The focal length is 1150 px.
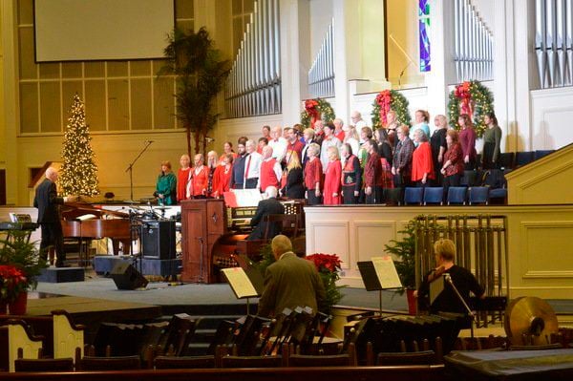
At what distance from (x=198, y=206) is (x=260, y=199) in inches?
50.8

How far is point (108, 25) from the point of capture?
1011 inches

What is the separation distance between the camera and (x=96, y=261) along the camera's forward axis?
16.7 m

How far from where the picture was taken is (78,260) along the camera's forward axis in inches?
749

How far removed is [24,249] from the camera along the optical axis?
12219 millimetres

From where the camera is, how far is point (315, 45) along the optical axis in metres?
22.9

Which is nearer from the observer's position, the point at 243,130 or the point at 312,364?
the point at 312,364

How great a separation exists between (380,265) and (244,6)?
15.8m

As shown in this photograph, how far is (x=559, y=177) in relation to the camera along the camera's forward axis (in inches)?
496

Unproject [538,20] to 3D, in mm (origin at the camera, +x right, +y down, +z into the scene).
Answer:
(3852, -2602, 17656)

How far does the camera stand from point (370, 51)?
71.6 ft

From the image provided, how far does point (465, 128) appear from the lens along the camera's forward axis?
17.1 metres

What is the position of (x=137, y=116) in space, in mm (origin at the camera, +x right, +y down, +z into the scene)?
(-3364, -1687, 26125)

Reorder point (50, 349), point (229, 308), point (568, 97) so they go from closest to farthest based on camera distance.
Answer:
point (50, 349), point (229, 308), point (568, 97)

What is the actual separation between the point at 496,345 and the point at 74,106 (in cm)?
1915

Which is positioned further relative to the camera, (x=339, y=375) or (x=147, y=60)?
(x=147, y=60)

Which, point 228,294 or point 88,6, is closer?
point 228,294

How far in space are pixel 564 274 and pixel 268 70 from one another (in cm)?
1257

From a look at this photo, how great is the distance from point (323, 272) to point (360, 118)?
7224mm

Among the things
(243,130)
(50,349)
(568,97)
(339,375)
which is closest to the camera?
(339,375)

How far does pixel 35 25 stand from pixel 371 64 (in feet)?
27.2

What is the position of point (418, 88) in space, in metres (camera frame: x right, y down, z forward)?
(2.25, -1.74, 19.59)

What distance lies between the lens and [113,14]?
25.7 metres
